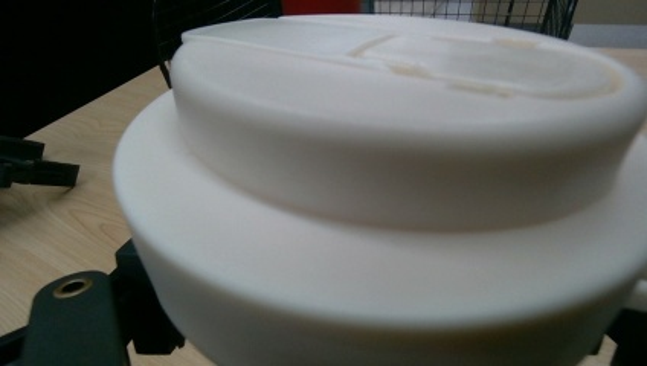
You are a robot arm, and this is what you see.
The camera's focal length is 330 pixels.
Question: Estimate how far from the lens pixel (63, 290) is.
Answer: Looks like 7.1 centimetres.

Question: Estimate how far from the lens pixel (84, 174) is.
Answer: Looks like 36.0 centimetres.

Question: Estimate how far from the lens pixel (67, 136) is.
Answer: Looks like 43.4 centimetres.

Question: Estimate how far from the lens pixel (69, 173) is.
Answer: Looks like 32.8 centimetres.

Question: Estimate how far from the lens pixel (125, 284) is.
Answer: Looks like 7.8 centimetres.

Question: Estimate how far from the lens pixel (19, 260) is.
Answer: Looks like 27.7 centimetres.

